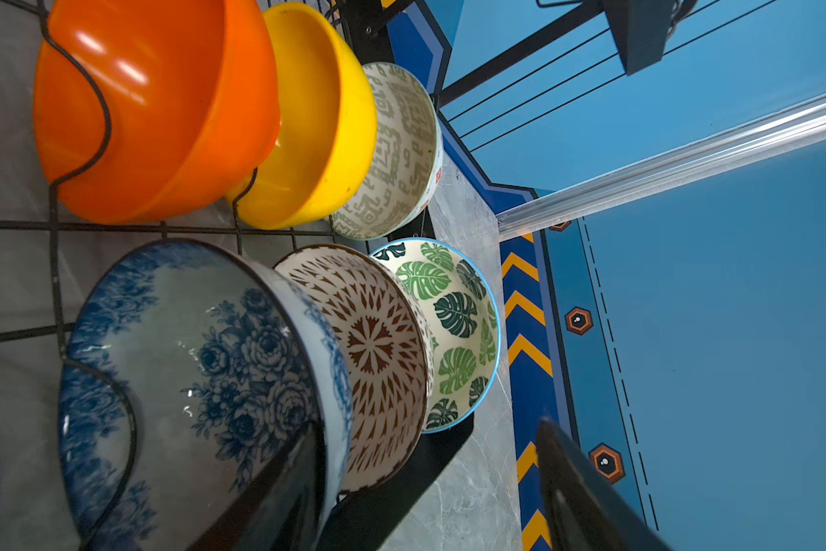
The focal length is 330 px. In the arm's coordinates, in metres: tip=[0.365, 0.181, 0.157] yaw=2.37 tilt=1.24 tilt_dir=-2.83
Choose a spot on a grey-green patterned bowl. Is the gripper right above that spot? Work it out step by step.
Grey-green patterned bowl: at (403, 153)
Where the gripper would land: (253, 443)
Offset right in the picture ~ 0.059 m
Offset up in the picture ~ 0.202 m
Picture right, in the arm's axes = (cos(yaw), sin(yaw)) = (cos(2.37), sin(2.37)) = (-0.717, 0.697)
Picture up, in the arm's axes = (-sin(yaw), cos(yaw)) = (-0.697, -0.717)
Move = offset right * picture right + offset up * picture up = 0.059 * (-0.717, 0.697) + 0.202 * (-0.697, -0.717) = (-0.183, -0.104) m
Goal = tip + move = (0.365, 0.181) + (-0.183, -0.104) = (0.182, 0.077) m
Length of the move = sqrt((-0.183)**2 + (-0.104)**2) = 0.210 m
Lined up (within 0.02 m)? 0.210 >= 0.02, so no
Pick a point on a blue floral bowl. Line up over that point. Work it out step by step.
Blue floral bowl: at (201, 361)
Where the gripper would land: (253, 443)
Offset right in the picture ~ -0.027 m
Offset up in the picture ~ 0.029 m
Picture right, in the arm's axes = (cos(yaw), sin(yaw)) = (cos(2.37), sin(2.37)) = (-0.717, 0.697)
Picture up, in the arm's axes = (-sin(yaw), cos(yaw)) = (-0.697, -0.717)
Move = offset right * picture right + offset up * picture up = -0.027 * (-0.717, 0.697) + 0.029 * (-0.697, -0.717) = (-0.001, -0.040) m
Goal = tip + move = (0.365, 0.181) + (-0.001, -0.040) = (0.364, 0.141) m
Length of the move = sqrt((-0.001)**2 + (-0.040)**2) = 0.040 m
Lined up before the move (within 0.02 m)? 0.040 >= 0.02, so no
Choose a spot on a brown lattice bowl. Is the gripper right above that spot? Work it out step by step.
Brown lattice bowl: at (373, 340)
Where the gripper would land: (253, 443)
Offset right in the picture ~ 0.052 m
Offset up in the picture ~ 0.054 m
Picture right, in the arm's axes = (cos(yaw), sin(yaw)) = (cos(2.37), sin(2.37)) = (-0.717, 0.697)
Picture up, in the arm's axes = (-sin(yaw), cos(yaw)) = (-0.697, -0.717)
Move = offset right * picture right + offset up * picture up = 0.052 * (-0.717, 0.697) + 0.054 * (-0.697, -0.717) = (-0.075, -0.002) m
Goal = tip + move = (0.365, 0.181) + (-0.075, -0.002) = (0.290, 0.179) m
Length of the move = sqrt((-0.075)**2 + (-0.002)**2) = 0.075 m
Lined up (within 0.02 m)? 0.075 >= 0.02, so no
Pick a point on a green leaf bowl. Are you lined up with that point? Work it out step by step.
Green leaf bowl: at (454, 321)
Where the gripper would land: (253, 443)
Offset right in the picture ~ 0.126 m
Offset up in the picture ~ 0.084 m
Picture right, in the arm's axes = (cos(yaw), sin(yaw)) = (cos(2.37), sin(2.37)) = (-0.717, 0.697)
Picture up, in the arm's axes = (-sin(yaw), cos(yaw)) = (-0.697, -0.717)
Move = offset right * picture right + offset up * picture up = 0.126 * (-0.717, 0.697) + 0.084 * (-0.697, -0.717) = (-0.149, 0.028) m
Goal = tip + move = (0.365, 0.181) + (-0.149, 0.028) = (0.216, 0.209) m
Length of the move = sqrt((-0.149)**2 + 0.028**2) = 0.152 m
Lined up (within 0.02 m)? 0.152 >= 0.02, so no
